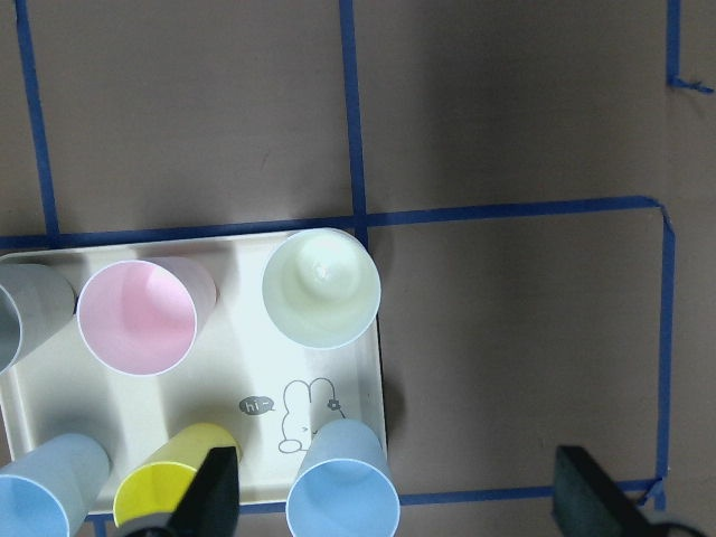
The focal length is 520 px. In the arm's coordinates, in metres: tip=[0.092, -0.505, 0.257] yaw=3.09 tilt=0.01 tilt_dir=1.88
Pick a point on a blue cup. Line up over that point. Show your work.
Blue cup: at (341, 497)
Where the gripper would land: (377, 302)
Gap right in the image ≈ -0.031 m
Gap up in the image ≈ -0.153 m
Image right, in the arm's axes = (cos(yaw), sin(yaw)) = (cos(3.09), sin(3.09)) = (-0.999, 0.052)
Image up, in the arm's axes = (-sin(yaw), cos(yaw)) = (-0.052, -0.999)
Move = gap right × image right + gap up × image up = -0.031 × (-0.999, 0.052) + (-0.153) × (-0.052, -0.999) = (0.039, 0.151) m
New position = tip + move = (0.092, -0.505) + (0.039, 0.151) = (0.131, -0.354) m
Distance to move = √(0.039² + 0.151²) = 0.156 m
Lined up before the move (within 0.02 m)? 0.156 ≥ 0.02, so no
